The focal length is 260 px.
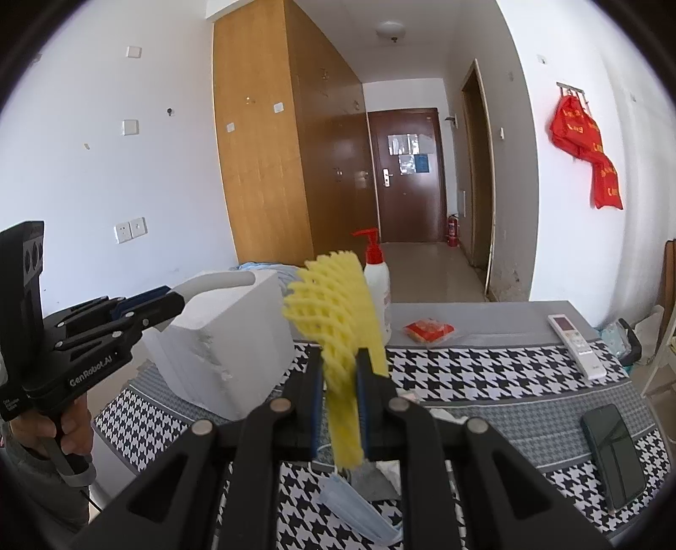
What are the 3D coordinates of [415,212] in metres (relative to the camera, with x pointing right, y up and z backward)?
(1.127, 1.095, -3.548)

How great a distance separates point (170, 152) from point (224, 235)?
660 millimetres

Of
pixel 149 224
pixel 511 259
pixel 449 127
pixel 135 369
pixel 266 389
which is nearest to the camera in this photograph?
pixel 266 389

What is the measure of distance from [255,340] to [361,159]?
287.4cm

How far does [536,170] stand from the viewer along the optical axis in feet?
2.912

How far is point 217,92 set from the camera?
3.941 feet

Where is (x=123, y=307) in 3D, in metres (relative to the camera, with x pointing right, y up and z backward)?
(-0.164, -0.015, -0.147)

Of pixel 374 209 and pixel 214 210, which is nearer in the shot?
pixel 214 210

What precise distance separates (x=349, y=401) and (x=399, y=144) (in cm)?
383.0

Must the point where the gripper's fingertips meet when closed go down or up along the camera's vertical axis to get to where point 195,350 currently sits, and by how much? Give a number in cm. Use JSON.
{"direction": "down", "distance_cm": 3.4}

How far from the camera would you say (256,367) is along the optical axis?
32.6 centimetres

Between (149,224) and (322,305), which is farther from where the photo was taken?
(149,224)

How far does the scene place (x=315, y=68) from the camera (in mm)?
1377

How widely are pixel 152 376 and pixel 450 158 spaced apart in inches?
152.21

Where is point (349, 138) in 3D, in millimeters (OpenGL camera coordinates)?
(109, 1475, -2252)

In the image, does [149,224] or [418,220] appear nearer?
[149,224]

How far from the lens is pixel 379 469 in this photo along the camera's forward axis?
0.703 ft

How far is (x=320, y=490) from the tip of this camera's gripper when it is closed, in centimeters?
19.3

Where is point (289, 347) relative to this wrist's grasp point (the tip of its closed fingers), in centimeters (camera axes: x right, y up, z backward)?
(-8.1, -6.0, -28.2)

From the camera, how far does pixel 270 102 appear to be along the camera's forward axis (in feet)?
3.869

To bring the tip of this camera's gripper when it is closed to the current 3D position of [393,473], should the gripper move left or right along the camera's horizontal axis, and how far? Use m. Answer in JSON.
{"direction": "right", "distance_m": 0.053}

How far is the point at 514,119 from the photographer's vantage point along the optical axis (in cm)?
97.1

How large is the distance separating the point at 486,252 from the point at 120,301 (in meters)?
2.906

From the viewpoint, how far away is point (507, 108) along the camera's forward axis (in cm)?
102.1

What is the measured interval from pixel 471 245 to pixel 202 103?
281.2 centimetres

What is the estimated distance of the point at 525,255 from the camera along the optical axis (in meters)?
1.169

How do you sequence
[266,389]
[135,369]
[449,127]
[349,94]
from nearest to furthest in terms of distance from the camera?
1. [266,389]
2. [135,369]
3. [349,94]
4. [449,127]
